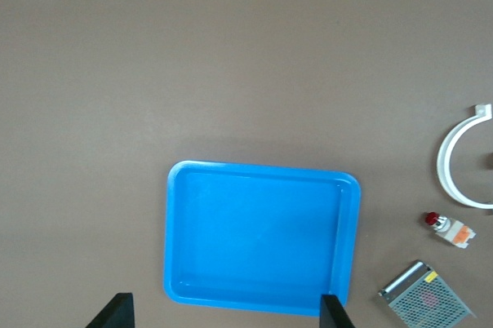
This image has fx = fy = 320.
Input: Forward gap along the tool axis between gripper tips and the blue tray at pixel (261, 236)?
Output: 41.9 centimeters
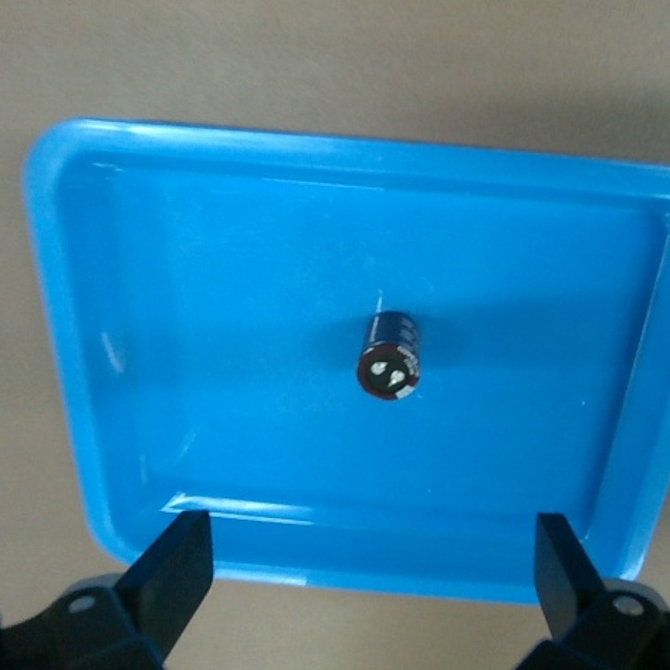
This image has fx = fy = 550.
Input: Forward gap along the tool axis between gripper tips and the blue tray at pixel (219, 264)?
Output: 13.4 centimeters
